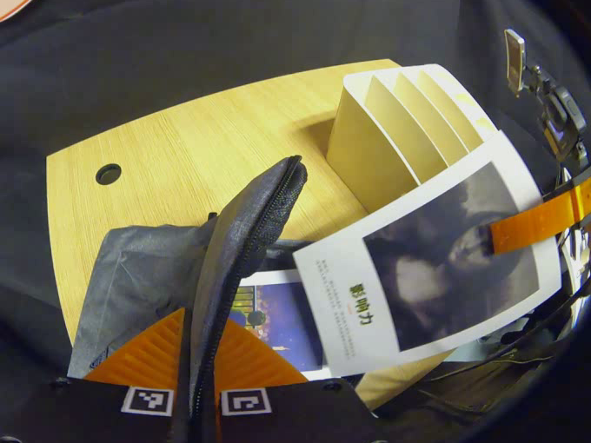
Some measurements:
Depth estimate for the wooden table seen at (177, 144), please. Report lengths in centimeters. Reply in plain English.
The wooden table seen at (177, 144) sits 48.4 cm from the camera.

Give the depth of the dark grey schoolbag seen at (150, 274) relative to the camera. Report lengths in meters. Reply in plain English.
From the lens, the dark grey schoolbag seen at (150, 274) is about 0.336 m away.

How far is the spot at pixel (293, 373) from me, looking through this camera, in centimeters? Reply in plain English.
Seen from the camera, the spot at pixel (293, 373) lies at a depth of 9.2 cm.

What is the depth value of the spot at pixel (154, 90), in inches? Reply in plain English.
The distance between the lens and the spot at pixel (154, 90) is 17.8 in.

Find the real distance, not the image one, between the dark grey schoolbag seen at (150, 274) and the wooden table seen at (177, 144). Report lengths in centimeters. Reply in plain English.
From the dark grey schoolbag seen at (150, 274) to the wooden table seen at (177, 144) it is 30.0 cm.

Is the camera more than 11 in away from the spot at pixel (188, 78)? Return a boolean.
True

